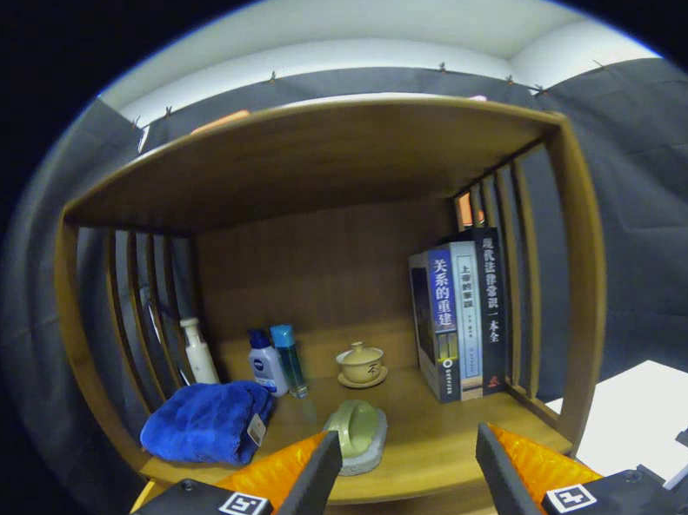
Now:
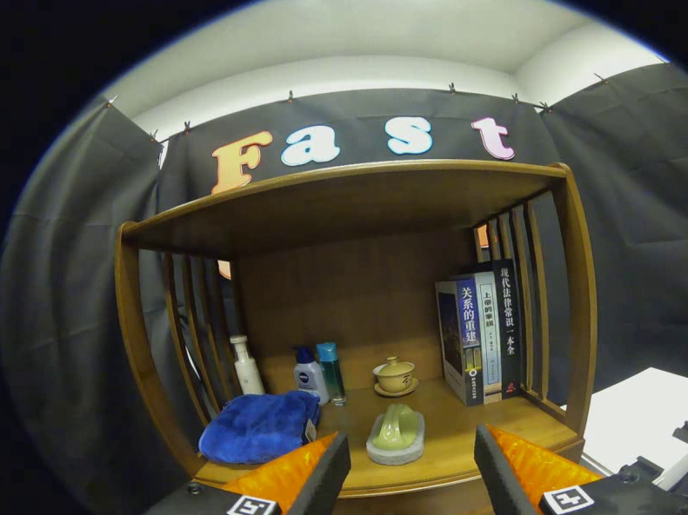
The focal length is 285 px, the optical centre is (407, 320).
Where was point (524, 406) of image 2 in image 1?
[509, 405]
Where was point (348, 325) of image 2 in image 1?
[310, 307]
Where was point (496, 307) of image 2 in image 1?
[476, 284]
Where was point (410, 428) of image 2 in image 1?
[364, 431]
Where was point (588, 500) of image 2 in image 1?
on the gripper
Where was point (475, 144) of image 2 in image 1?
hidden
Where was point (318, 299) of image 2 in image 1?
[278, 277]
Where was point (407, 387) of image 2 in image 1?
[374, 378]
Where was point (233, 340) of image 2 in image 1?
[183, 324]
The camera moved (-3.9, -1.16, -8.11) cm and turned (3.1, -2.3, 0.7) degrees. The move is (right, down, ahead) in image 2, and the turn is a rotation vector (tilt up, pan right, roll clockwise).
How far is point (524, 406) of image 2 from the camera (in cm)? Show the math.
Match in image 1: (509, 405)
Lens distortion: too large to triangulate
Depth by eye ≈ 44.8 cm
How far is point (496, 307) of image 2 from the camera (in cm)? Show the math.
Match in image 1: (476, 284)
Lens distortion: small
Without the rotation = (476, 284) rotated by (-3.1, 2.3, -0.7) degrees = (487, 298)
Parallax in x = 487 - 496 = -9 px, too small to triangulate
Depth by eye ≈ 46.4 cm
